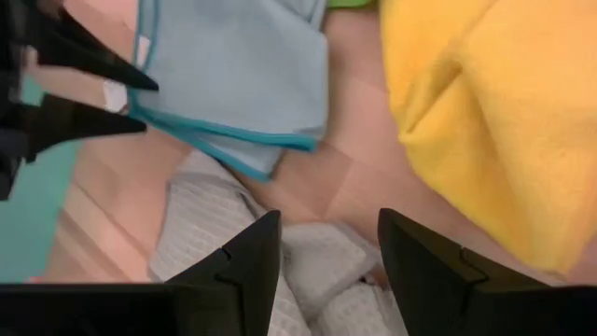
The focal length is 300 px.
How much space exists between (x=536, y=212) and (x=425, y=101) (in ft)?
0.237

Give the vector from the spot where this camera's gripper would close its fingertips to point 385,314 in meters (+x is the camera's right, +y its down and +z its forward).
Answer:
(0.036, 0.059, 0.052)

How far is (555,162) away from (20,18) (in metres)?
0.284

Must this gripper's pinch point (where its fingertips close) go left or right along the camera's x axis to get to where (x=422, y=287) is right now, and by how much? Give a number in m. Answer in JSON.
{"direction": "right", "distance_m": 0.020}

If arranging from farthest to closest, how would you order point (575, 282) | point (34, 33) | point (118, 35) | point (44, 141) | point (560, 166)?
point (118, 35), point (44, 141), point (34, 33), point (575, 282), point (560, 166)

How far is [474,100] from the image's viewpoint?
0.145 meters

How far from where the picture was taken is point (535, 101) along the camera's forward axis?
0.126 m

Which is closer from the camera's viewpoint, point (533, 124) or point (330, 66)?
point (533, 124)

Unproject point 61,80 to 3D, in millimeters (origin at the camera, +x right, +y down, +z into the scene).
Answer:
(-274, -103, 344)

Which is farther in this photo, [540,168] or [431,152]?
[431,152]

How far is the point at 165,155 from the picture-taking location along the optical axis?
27.9 cm

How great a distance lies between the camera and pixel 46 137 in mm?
205

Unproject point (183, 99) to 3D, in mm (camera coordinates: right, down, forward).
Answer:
(-95, -58, 247)

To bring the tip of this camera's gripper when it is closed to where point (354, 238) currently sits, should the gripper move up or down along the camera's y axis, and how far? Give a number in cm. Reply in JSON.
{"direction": "down", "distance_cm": 2.4}

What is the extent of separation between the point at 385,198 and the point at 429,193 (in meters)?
0.026

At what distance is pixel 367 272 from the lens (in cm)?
18.1

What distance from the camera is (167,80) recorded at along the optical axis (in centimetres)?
25.1

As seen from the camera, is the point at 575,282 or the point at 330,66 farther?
the point at 330,66

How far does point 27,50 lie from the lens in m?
0.188

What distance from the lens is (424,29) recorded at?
0.535ft

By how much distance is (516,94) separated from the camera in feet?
0.424

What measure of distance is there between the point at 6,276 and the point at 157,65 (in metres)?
0.339

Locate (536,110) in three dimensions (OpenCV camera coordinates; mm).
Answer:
(100, -25, 126)

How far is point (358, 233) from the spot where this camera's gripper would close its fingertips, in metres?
0.102

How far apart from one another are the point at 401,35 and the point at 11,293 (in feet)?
0.609

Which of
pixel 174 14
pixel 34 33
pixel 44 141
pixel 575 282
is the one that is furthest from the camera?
pixel 174 14

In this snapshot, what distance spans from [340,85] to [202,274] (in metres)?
0.166
